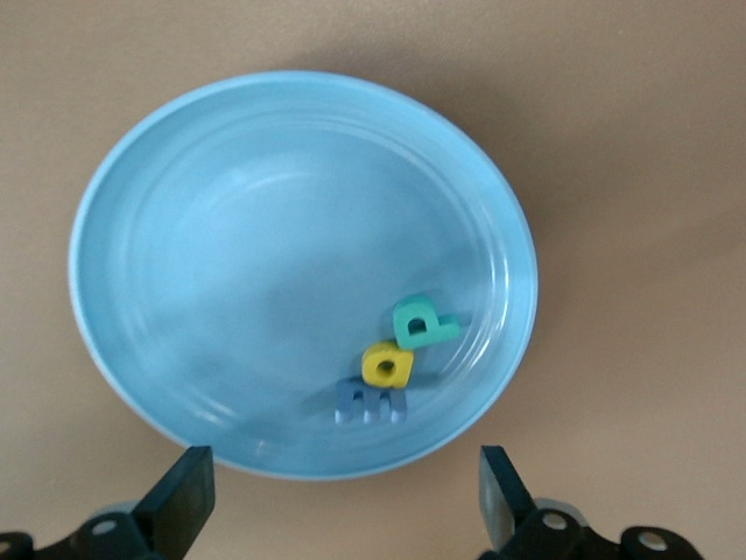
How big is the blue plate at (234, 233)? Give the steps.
Physical size ≈ 19.2 cm
Opposite edges: (92, 180), (516, 370)
Size in pixels = √((516 - 92)² + (370 - 180)²) = 465 px
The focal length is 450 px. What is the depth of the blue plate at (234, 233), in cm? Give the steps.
Depth = focal length · physical size / size in pixels = 450 · 19.2 / 465 = 18.6 cm
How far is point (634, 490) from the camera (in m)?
0.288
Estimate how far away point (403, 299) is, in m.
0.213
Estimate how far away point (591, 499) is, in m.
0.290
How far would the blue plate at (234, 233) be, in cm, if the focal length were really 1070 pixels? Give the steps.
Depth = focal length · physical size / size in pixels = 1070 · 19.2 / 465 = 44.2 cm
